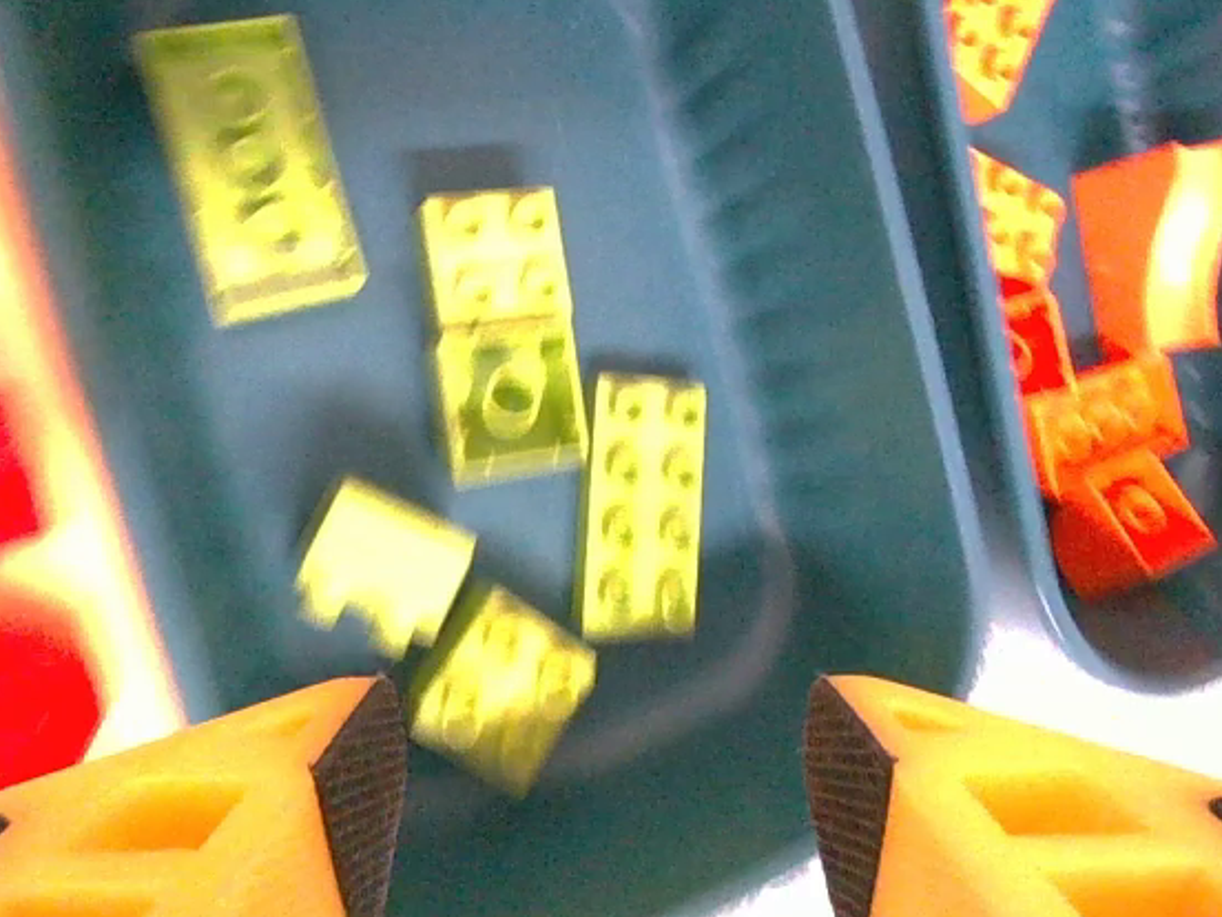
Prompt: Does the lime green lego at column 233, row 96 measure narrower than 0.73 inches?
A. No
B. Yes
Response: A

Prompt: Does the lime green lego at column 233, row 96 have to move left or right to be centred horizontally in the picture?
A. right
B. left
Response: A

